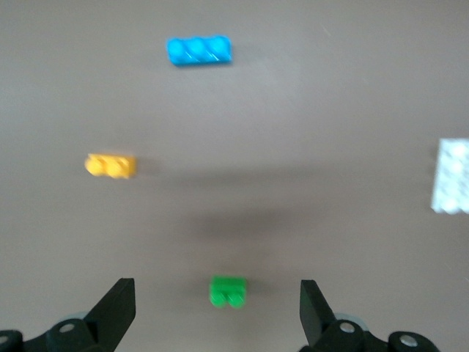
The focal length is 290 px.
- Should a rope on the orange-yellow two-stud plastic brick at (116, 166) be pulled rightwards to centre it in the frame?
a. yes
b. no
- a.
- If a laser pointer's dot moved from the blue three-stud brick at (196, 50) to the orange-yellow two-stud plastic brick at (116, 166) on a screen displaying this picture, would it travel left or right?
a. left
b. right
- a.
